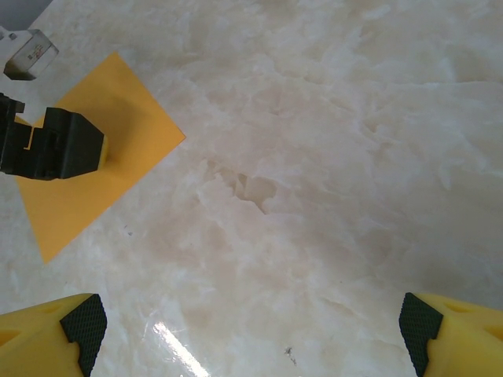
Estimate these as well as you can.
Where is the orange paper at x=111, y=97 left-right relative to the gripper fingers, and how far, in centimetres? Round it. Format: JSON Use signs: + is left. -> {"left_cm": 17}
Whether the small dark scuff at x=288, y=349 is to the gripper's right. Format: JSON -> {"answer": true}
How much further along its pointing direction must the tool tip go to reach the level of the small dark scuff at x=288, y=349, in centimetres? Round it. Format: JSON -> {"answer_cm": 8}
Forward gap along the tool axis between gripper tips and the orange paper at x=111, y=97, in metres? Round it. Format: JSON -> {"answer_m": 0.32}
